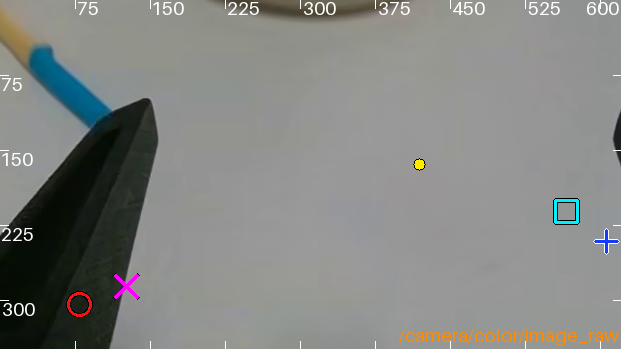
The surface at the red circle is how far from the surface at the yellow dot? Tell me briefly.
Just about 278 millimetres.
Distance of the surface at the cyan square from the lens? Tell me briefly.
The camera is 339 millimetres from the surface at the cyan square.
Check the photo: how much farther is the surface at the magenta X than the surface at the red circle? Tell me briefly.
Approximately 201 millimetres.
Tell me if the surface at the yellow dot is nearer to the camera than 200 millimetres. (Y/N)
N
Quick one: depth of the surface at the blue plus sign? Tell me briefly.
Close to 328 millimetres.
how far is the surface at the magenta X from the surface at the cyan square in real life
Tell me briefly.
Roughly 209 millimetres.
